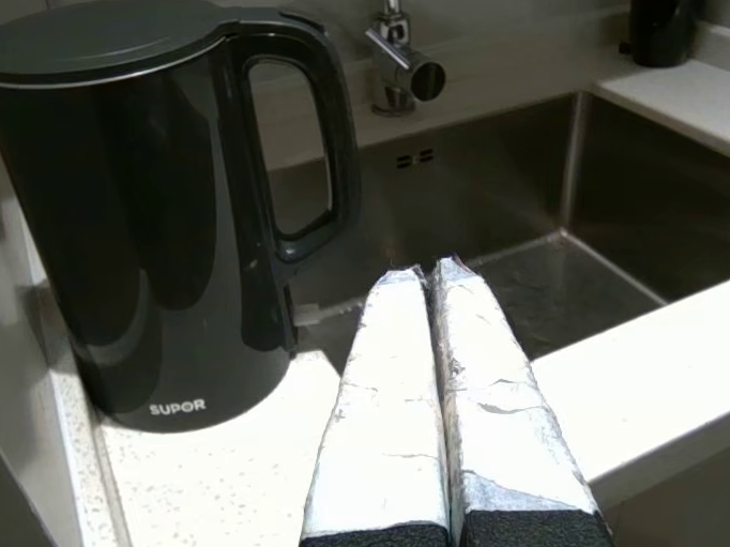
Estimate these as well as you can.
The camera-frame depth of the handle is 13.5 inches.
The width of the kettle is 7.1 inches.
